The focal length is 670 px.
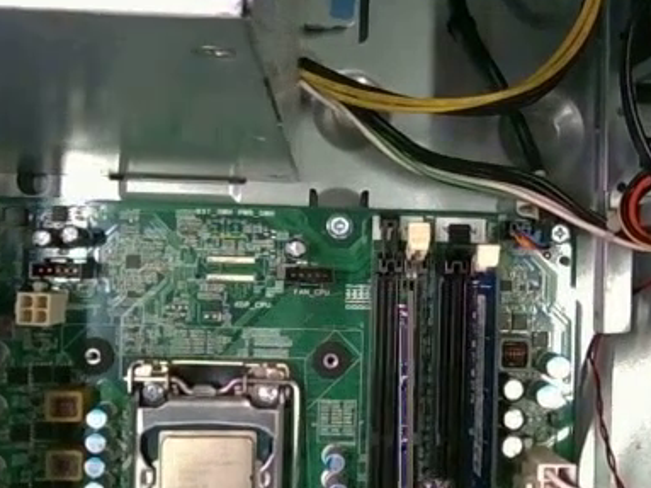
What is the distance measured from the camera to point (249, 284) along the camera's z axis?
0.714 feet

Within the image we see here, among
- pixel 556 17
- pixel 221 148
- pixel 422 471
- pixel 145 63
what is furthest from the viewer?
pixel 556 17

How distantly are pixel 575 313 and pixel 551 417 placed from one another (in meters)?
0.04

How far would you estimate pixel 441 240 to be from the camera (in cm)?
21.7

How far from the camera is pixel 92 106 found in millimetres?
127

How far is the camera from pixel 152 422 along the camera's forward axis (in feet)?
0.69

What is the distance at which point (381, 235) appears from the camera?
21.2 centimetres

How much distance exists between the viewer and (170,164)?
0.659 feet

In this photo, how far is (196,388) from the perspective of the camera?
0.21 meters

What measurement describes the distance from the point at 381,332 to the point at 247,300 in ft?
0.14

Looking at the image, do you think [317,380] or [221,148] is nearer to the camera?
[221,148]

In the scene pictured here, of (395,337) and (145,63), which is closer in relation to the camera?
(145,63)

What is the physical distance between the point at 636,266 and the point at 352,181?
104mm

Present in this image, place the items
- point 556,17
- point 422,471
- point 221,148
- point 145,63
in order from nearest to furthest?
point 145,63, point 221,148, point 422,471, point 556,17

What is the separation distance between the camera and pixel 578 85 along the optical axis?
228mm

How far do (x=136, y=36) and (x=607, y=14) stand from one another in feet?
0.62

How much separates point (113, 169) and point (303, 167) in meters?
0.06

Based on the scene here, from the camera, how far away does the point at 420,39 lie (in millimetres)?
231

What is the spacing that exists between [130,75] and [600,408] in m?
0.19

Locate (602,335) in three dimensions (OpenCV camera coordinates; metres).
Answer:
(0.096, 0.032, 0.226)

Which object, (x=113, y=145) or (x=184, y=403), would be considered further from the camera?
(x=184, y=403)

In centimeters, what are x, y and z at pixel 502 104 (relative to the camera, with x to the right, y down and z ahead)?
(5.1, -4.0, 19.1)

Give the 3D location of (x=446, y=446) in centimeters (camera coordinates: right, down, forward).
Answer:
(3.8, 6.4, 21.0)
